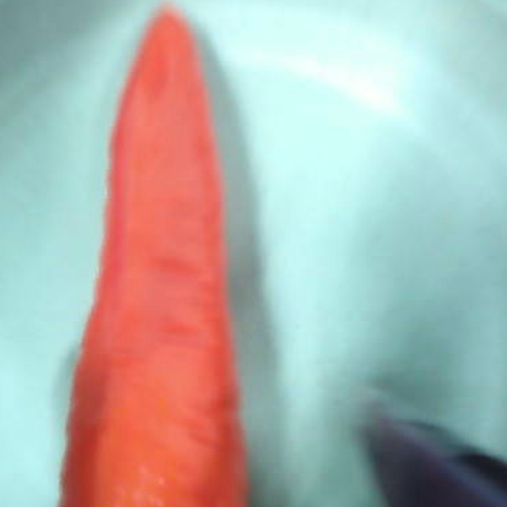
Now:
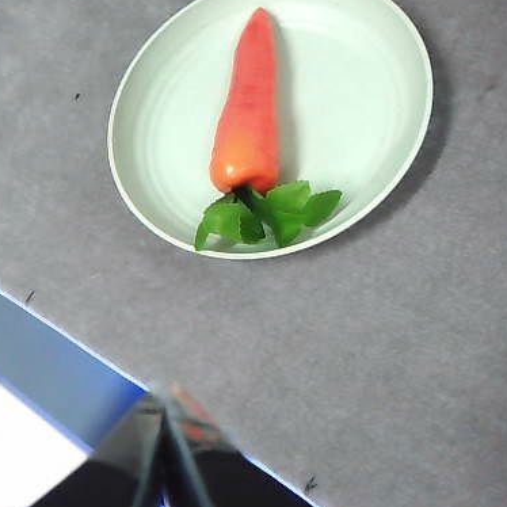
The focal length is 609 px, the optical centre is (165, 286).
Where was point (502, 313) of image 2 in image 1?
out of view
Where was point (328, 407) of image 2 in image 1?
out of view
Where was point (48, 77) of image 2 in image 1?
out of view
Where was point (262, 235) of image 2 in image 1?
out of view
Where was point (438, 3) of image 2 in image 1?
out of view
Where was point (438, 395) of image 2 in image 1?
out of view
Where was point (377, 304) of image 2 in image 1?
out of view
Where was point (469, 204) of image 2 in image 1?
out of view
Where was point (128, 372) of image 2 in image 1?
out of view
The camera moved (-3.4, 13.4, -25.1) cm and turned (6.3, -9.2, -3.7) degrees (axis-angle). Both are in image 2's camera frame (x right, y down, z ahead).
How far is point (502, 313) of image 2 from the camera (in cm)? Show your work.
In image 1: out of view, so can't triangulate
Depth ≈ 32.0 cm
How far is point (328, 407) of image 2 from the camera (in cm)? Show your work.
In image 1: out of view, so can't triangulate
Depth ≈ 33.5 cm
